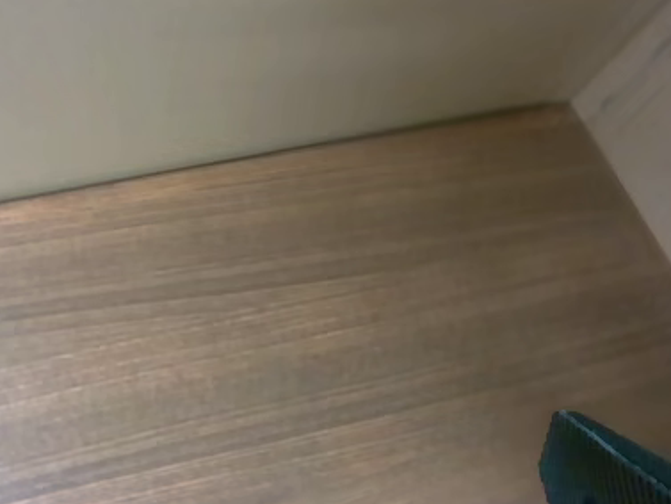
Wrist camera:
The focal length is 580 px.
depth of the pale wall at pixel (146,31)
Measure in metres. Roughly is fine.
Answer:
Roughly 0.35m.
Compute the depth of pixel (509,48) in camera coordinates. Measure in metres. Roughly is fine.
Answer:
Roughly 0.53m.
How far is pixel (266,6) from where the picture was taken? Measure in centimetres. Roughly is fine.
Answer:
Roughly 37cm.
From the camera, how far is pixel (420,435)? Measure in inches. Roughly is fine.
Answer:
Roughly 18in.
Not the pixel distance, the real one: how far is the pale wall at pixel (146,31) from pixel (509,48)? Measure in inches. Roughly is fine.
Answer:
Roughly 13in.
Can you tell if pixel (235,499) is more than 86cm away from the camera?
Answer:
No.
